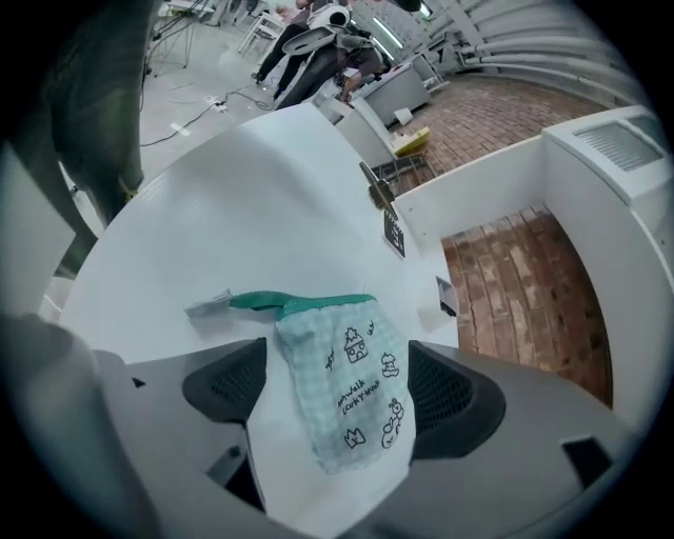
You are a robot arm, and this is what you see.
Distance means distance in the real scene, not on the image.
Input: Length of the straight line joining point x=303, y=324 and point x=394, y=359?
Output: 109 millimeters
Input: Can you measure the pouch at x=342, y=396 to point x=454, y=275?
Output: 588 millimeters
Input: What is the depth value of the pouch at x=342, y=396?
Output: 106 millimeters
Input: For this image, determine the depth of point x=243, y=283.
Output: 116 millimeters
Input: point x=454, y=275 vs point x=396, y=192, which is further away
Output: point x=396, y=192
